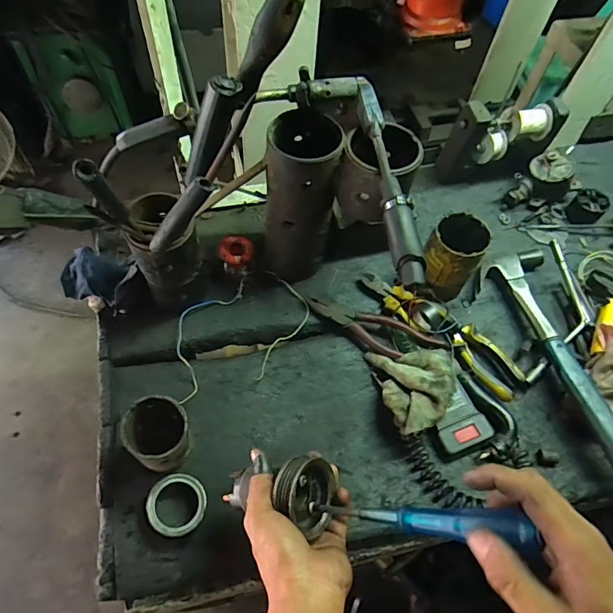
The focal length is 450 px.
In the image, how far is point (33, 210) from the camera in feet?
1.26

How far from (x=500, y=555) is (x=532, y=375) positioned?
14.90 inches

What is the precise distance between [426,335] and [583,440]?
0.24 m

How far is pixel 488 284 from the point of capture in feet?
2.35

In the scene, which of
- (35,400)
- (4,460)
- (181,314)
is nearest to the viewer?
(181,314)

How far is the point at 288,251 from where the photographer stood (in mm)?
634

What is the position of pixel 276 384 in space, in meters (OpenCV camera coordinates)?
(-0.042, 0.108, 0.613)

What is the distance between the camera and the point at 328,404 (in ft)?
1.98

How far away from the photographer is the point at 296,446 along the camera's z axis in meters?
0.57

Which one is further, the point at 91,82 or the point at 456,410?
the point at 91,82

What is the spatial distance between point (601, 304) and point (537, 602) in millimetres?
538

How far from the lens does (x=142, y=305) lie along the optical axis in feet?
2.12

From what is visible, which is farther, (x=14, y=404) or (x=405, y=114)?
(x=14, y=404)

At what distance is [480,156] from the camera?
0.78 metres

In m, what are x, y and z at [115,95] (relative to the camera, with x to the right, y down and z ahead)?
(-0.827, -0.909, 1.902)

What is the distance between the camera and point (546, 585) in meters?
0.29

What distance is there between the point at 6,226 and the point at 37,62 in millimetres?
1801

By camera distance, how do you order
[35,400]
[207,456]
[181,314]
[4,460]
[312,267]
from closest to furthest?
[207,456] → [181,314] → [312,267] → [4,460] → [35,400]

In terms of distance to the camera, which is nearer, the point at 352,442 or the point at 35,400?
the point at 352,442

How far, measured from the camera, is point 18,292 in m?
1.73

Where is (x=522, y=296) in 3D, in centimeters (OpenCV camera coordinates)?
(32.0, -1.4, 67.9)

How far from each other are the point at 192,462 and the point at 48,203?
344mm

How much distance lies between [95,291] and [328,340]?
0.34 m
